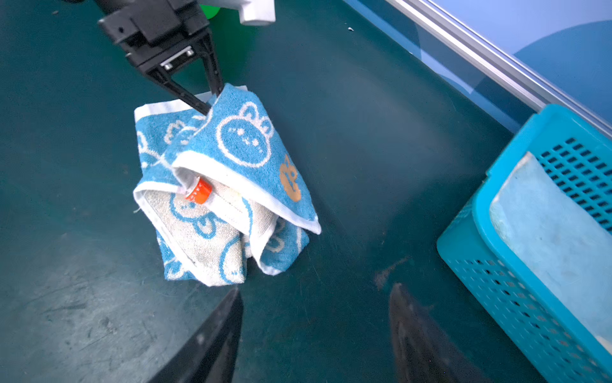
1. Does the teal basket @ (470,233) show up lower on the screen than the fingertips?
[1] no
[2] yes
1
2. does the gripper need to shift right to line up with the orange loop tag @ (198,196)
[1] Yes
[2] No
2
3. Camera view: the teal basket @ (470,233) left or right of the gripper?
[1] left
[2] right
2
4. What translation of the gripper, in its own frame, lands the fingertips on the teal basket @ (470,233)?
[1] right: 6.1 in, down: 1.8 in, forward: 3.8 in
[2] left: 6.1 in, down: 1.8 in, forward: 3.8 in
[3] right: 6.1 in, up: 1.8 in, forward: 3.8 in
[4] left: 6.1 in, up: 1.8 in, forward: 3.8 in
1
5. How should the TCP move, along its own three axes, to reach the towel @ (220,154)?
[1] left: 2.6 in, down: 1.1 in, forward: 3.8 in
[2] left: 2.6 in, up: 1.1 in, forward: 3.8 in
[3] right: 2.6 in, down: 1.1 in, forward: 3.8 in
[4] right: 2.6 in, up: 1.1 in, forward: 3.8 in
2
